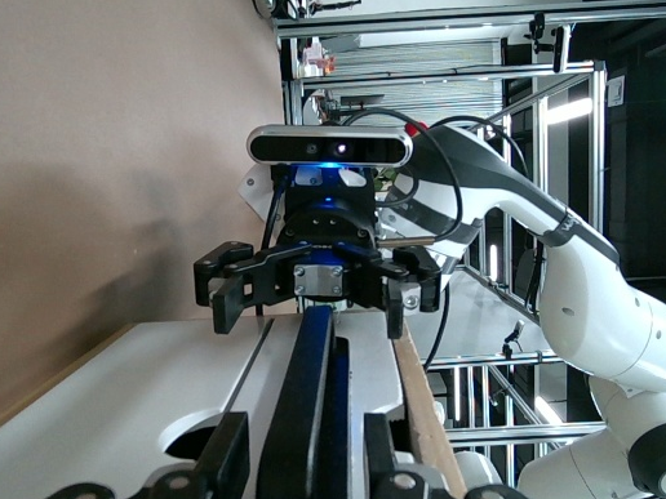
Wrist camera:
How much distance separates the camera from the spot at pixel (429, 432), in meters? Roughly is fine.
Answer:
Roughly 0.19 meters from the viewpoint.
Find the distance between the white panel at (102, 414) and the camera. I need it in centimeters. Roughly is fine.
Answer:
The depth is 23 centimeters.
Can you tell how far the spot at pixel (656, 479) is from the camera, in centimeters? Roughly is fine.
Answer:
The camera is 53 centimeters from the spot at pixel (656, 479).
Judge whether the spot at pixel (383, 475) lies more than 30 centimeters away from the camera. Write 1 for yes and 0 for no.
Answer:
0
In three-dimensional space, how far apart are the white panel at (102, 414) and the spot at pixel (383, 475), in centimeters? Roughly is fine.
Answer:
Roughly 17 centimeters.
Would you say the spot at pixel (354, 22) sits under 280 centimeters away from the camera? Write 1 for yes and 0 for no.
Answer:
1
